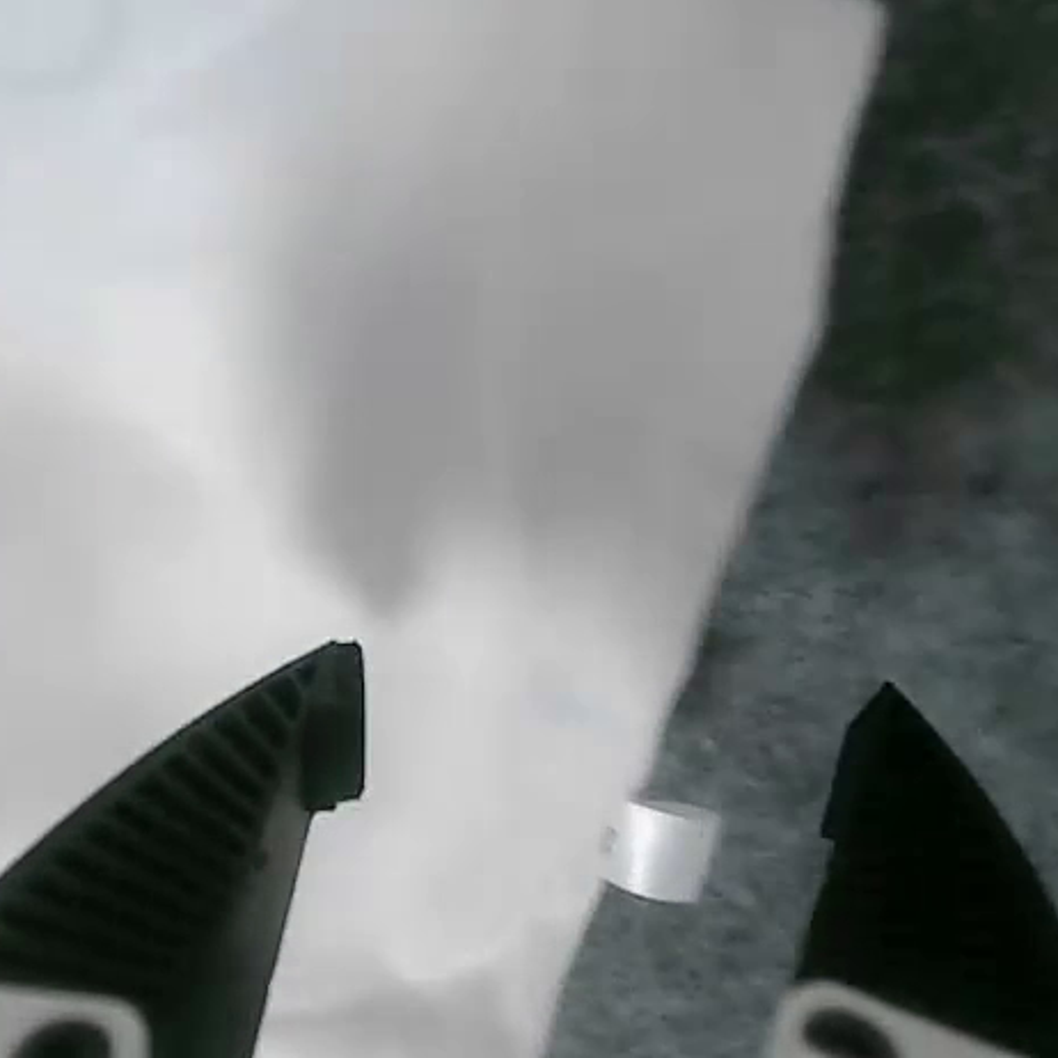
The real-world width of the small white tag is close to 1.5 centimetres.
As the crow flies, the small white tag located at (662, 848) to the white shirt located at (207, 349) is 9.9 centimetres.
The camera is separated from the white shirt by 14.4 centimetres.
